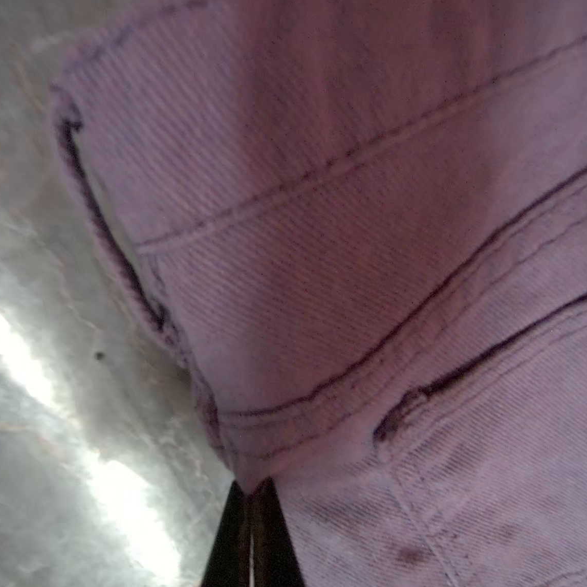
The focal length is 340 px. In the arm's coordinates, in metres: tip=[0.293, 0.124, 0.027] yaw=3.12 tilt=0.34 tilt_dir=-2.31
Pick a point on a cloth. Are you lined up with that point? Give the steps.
Cloth: at (427, 196)
Where the gripper would land: (242, 462)
Offset right in the picture ≈ 0.054 m
Offset up in the picture ≈ 0.075 m
Picture right, in the arm's axes = (cos(yaw), sin(yaw)) = (cos(3.12), sin(3.12)) = (-1.000, 0.022)
Picture up, in the arm's axes = (-sin(yaw), cos(yaw)) = (-0.022, -1.000)
Move = offset right · picture right + offset up · picture up = 0.054 · (-1.000, 0.022) + 0.075 · (-0.022, -1.000) = (-0.056, -0.074) m
Target = tip + move = (0.293, 0.124) + (-0.056, -0.074) = (0.237, 0.050) m
Distance to move = √((-0.056)² + (-0.074)²) = 0.093 m
Lined up (within 0.02 m)? 0.093 ≥ 0.02, so no
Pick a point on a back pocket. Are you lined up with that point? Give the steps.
Back pocket: at (539, 454)
Where the gripper would land: (242, 462)
Offset right in the picture ≈ 0.106 m
Offset up in the picture ≈ -0.008 m (measured in the arm's xy plane; from this camera angle, the point appears above the landing spot)
Picture right, in the arm's axes = (cos(yaw), sin(yaw)) = (cos(3.12), sin(3.12)) = (-1.000, 0.022)
Picture up, in the arm's axes = (-sin(yaw), cos(yaw)) = (-0.022, -1.000)
Move = offset right · picture right + offset up · picture up = 0.106 · (-1.000, 0.022) + (-0.008) · (-0.022, -1.000) = (-0.106, 0.010) m
Target = tip + move = (0.293, 0.124) + (-0.106, 0.010) = (0.187, 0.134) m
Distance to move = √((-0.106)² + 0.010²) = 0.106 m
Lined up (within 0.02 m)? 0.106 ≥ 0.02, so no
